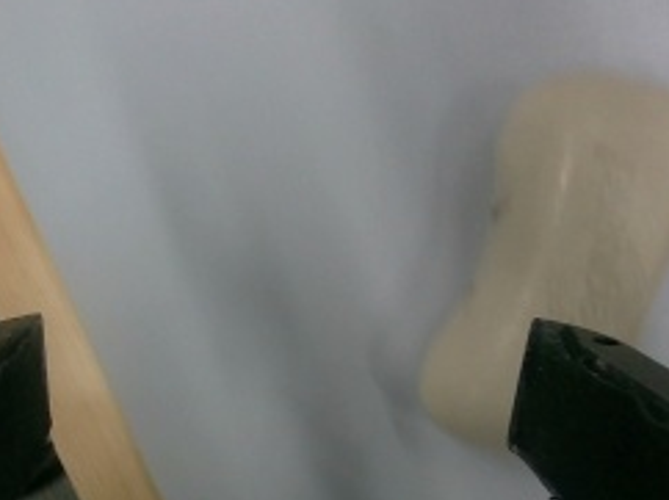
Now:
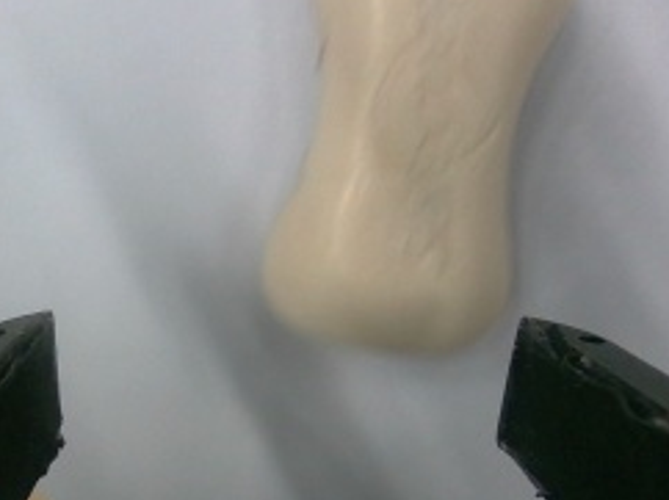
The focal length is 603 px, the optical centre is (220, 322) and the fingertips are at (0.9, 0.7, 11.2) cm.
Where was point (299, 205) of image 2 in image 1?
[461, 329]
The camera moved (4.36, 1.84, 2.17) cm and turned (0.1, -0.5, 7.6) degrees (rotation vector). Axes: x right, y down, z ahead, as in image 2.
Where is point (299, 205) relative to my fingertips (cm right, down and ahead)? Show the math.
Same point in image 1: (461, 329)
Lens distortion: small
With the camera's turn undone = (461, 329) rotated by (-0.1, 0.5, -7.6) degrees = (466, 298)
Shift in x = 466 − 299 = 167 px
Pixels from centre = 466 − 220 = 246 px
Depth = (focal length × move right − pixels from centre × move ahead) / shift = (603 × 4.36 − 246 × 2.17) / 167 = (2629.08 − 533.82) / 167 = 2095.26 / 167 = 12.5 cm
Right of the camera = (x − centre x) × depth / focal length = (299 − 220) × 12.5 / 603 = 1.6 cm
Down from the camera = (y − centre y) × depth / focal length = (205 − 322) × 12.5 / 603 = -2.4 cm
From the fingertips = (right, down, depth) − fingertips = (1.6, -2.4, 12.5) − (0.9, 0.7, 11.2) = (0.7, -3.1, 1.3) cm
If I closed now, would that point be between the fingertips? no
